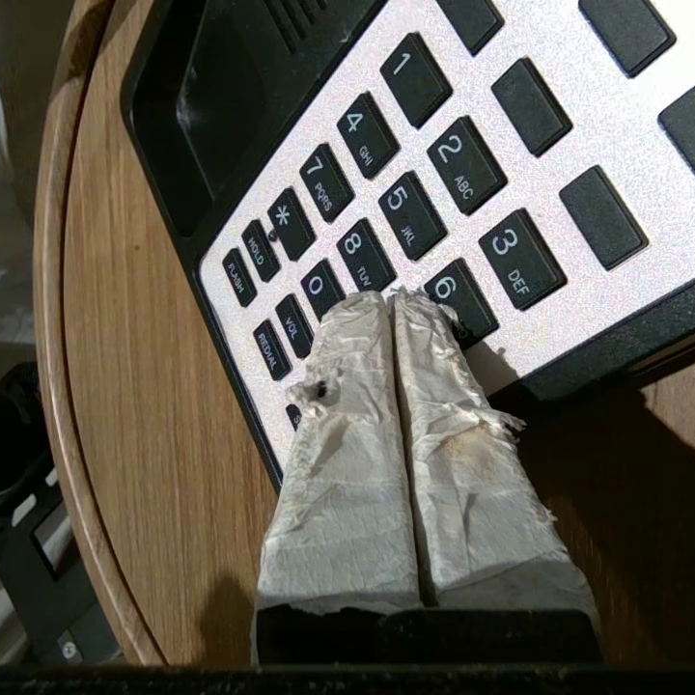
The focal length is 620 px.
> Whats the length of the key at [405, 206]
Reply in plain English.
The longest measurement of the key at [405, 206] is around 15 mm.
